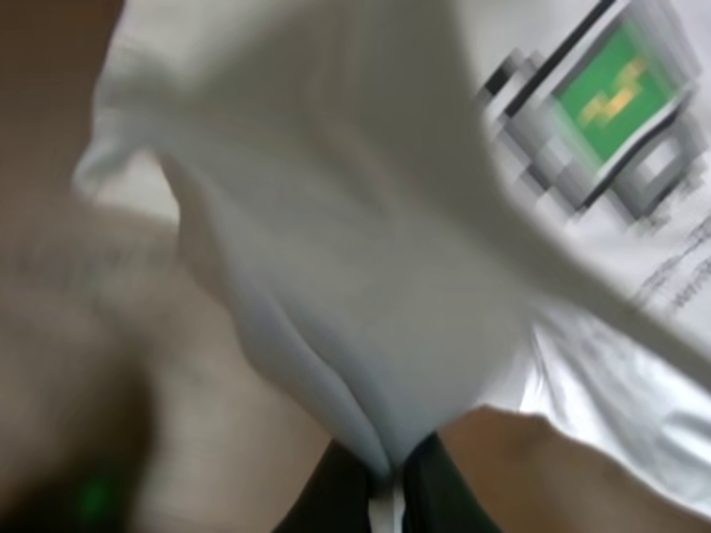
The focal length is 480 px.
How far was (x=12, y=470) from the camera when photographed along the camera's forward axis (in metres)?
0.264

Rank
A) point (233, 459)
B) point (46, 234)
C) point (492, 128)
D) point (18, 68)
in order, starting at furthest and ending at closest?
1. point (233, 459)
2. point (492, 128)
3. point (46, 234)
4. point (18, 68)

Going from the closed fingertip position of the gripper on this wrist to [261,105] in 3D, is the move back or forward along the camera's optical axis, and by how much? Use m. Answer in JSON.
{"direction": "forward", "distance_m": 0.131}

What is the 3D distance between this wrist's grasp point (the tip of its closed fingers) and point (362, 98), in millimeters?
180

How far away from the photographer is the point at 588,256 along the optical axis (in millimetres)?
292

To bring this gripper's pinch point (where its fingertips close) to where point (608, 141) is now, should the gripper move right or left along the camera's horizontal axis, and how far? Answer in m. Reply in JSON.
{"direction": "right", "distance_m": 0.141}

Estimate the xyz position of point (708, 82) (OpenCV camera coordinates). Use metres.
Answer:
(0.208, -0.109, 0.267)

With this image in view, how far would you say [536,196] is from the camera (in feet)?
0.893

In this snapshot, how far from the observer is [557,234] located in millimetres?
282

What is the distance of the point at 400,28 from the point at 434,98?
0.119 feet

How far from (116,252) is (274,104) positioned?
0.342 ft

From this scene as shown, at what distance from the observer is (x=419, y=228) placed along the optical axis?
10.22 inches

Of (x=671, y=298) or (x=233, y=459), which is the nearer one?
(x=233, y=459)

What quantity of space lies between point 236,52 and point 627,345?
29.8 cm

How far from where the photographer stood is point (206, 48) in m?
0.214

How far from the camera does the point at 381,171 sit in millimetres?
246

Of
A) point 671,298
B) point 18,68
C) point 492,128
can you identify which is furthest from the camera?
point 671,298

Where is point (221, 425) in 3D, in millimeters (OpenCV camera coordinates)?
(-76, 91, 280)

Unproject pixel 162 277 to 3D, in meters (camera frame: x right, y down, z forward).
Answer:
(-0.096, 0.006, 0.246)

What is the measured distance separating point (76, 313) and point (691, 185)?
359 mm

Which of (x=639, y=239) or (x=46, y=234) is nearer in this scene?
(x=46, y=234)

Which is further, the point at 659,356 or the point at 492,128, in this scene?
the point at 659,356

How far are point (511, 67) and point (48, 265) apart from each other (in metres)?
0.248

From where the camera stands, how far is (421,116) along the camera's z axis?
0.795 ft

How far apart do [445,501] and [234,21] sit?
0.701 feet

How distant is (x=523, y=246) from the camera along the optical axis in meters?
0.280

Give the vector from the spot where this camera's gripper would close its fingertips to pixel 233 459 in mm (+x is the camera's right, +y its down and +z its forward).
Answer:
(-77, 81, 194)
